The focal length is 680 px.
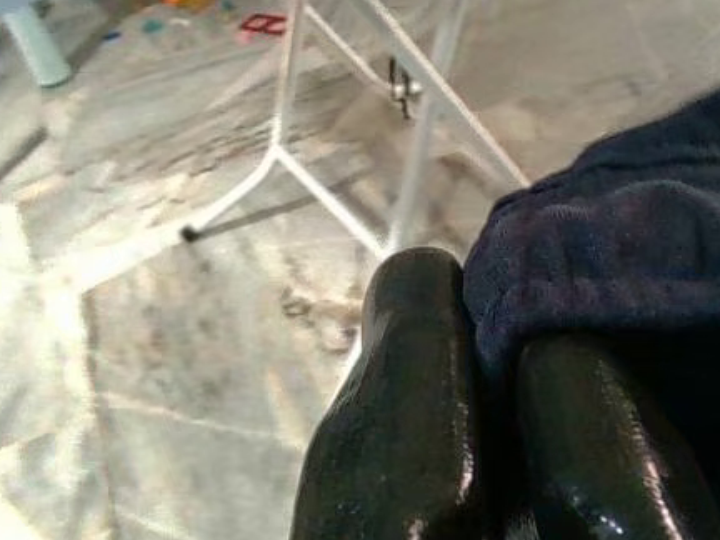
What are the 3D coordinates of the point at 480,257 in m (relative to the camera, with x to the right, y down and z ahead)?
(0.015, -0.001, 0.082)

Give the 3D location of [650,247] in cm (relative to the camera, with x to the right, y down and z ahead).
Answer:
(3.4, -0.2, 7.6)

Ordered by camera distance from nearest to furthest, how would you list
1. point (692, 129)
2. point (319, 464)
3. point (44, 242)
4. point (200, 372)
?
point (319, 464) < point (692, 129) < point (200, 372) < point (44, 242)

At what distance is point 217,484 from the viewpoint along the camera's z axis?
942 mm

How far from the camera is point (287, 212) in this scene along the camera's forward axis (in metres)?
1.262

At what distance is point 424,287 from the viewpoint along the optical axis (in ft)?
0.257

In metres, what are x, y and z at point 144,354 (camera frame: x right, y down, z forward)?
(-0.332, 0.131, 1.119)

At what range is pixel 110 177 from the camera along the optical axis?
57.05 inches

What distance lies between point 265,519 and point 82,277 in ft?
1.980

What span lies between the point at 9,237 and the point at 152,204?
28.1 cm

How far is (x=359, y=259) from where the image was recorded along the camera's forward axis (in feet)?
3.761

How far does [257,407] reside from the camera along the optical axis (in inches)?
39.47

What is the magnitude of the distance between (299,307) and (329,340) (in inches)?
3.50

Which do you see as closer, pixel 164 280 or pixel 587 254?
pixel 587 254

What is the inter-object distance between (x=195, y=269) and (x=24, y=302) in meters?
0.305

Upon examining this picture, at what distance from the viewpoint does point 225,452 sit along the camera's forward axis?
0.969 meters

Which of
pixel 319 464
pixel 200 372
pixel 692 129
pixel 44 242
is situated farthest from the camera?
pixel 44 242

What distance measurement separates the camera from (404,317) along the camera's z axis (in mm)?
73

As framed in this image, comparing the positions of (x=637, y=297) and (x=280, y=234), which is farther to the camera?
(x=280, y=234)

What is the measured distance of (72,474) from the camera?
1.006 metres

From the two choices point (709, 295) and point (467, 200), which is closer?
point (709, 295)

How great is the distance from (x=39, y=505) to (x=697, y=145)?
1.062 metres

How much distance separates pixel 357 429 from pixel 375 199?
1.176 meters
